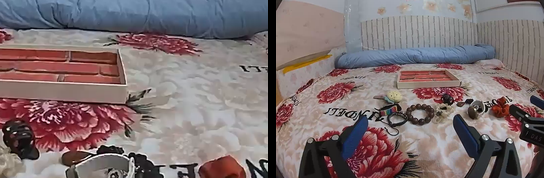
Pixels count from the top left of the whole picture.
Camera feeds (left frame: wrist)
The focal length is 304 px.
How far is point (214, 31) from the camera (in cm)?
104.1
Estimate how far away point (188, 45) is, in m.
0.931
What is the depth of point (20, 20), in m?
1.010
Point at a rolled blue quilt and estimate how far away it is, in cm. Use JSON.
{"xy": [88, 9], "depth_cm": 102.0}
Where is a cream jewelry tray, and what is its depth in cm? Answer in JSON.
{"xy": [34, 92], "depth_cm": 49.8}
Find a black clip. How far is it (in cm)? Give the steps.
Location: (19, 139)
Endpoints: (13, 120), (25, 158)
Span in the image = √((25 − 13)² + (158 − 120)²) = 40 px
Physical span ≈ 4.6 cm
Distance = focal length × physical span / span in the image = 304 × 4.6 / 40 = 35.0 cm
